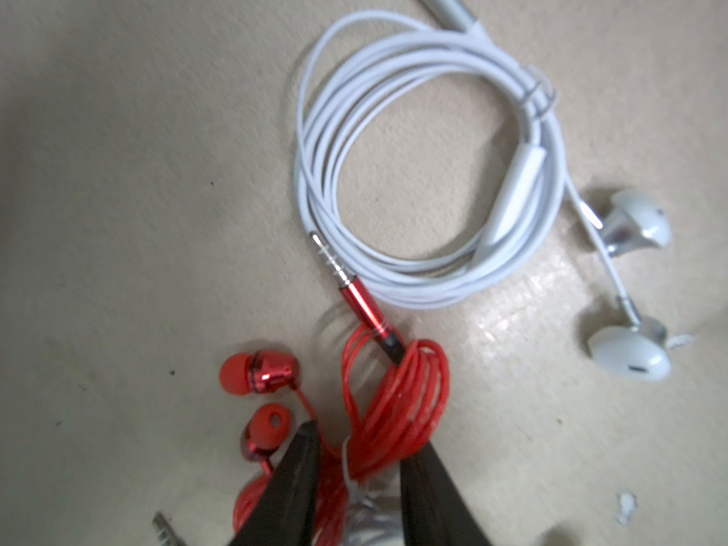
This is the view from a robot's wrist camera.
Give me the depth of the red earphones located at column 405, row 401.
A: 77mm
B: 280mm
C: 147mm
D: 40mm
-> A: 77mm
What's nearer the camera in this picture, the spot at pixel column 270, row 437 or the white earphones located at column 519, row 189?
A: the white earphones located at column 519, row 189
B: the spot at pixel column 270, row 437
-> A: the white earphones located at column 519, row 189
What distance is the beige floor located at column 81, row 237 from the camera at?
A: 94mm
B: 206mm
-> A: 94mm
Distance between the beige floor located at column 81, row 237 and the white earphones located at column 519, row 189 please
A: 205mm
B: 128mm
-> B: 128mm
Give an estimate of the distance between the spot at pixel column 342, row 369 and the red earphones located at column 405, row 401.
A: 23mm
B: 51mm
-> A: 23mm
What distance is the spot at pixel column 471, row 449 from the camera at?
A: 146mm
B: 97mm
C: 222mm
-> B: 97mm
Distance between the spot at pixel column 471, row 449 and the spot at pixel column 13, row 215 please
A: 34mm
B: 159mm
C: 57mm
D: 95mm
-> B: 159mm
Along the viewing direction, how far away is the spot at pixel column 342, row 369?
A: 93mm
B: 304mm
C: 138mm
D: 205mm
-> A: 93mm
